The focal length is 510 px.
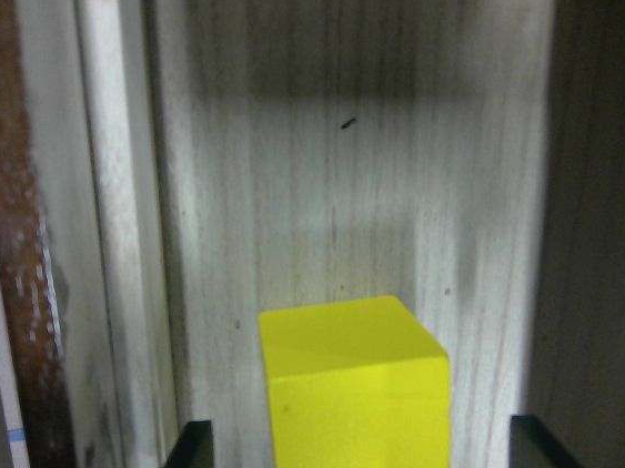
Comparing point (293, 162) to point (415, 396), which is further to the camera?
point (293, 162)

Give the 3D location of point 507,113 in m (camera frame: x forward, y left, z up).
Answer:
(0.180, -0.068, 0.042)

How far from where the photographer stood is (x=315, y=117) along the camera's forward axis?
169 mm

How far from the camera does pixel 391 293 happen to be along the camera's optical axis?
18.7 centimetres

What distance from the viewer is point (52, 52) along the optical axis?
0.10 m

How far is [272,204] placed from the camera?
0.17m

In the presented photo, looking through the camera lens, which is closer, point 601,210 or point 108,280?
point 108,280

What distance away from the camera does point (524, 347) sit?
0.663ft

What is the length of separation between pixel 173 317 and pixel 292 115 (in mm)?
78

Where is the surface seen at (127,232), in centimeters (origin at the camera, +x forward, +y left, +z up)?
(12.8, 4.6, 0.0)

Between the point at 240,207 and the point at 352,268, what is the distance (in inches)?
1.77

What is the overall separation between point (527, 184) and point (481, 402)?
8.8cm

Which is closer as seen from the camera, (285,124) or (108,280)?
(108,280)

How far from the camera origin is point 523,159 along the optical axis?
18.5 centimetres

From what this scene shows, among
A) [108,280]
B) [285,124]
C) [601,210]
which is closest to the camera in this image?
[108,280]

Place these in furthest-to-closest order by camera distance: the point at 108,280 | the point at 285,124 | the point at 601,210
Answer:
the point at 601,210 → the point at 285,124 → the point at 108,280

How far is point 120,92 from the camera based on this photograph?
121mm

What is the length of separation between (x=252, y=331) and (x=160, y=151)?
0.07m

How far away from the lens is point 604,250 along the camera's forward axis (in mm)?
199

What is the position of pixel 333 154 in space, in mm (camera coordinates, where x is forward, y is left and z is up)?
(173, -7, 26)

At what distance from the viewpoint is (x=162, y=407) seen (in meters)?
0.15

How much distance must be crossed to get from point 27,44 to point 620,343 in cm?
22.8

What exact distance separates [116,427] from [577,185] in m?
0.17
